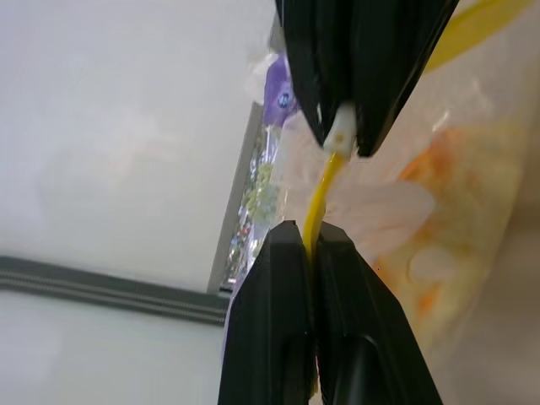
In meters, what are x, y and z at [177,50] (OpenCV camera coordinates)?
(-0.201, -0.331, 0.699)

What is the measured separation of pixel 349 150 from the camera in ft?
0.262

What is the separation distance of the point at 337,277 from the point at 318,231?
0.055 feet

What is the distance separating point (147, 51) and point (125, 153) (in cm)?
21.6

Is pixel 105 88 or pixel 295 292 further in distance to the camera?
pixel 105 88

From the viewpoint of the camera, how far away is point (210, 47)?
71.7cm

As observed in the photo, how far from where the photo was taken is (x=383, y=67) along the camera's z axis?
0.069m

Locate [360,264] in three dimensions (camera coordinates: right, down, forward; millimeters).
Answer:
(19, 13, 71)

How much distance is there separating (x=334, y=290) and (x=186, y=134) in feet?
2.305

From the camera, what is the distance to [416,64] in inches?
2.74

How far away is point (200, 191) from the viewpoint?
0.732 meters

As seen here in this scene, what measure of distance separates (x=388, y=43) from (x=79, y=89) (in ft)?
2.454

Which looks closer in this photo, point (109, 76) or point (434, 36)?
point (434, 36)

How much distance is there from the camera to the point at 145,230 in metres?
0.712

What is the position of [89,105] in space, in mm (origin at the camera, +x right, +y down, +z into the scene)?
(-370, -205, 665)

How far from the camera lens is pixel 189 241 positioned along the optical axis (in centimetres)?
73.1

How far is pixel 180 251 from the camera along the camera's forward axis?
72.9 centimetres

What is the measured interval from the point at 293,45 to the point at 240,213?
0.696 metres

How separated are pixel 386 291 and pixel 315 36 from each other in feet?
0.181

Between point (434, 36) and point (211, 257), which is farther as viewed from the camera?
point (211, 257)

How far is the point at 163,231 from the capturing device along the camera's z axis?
0.720 meters
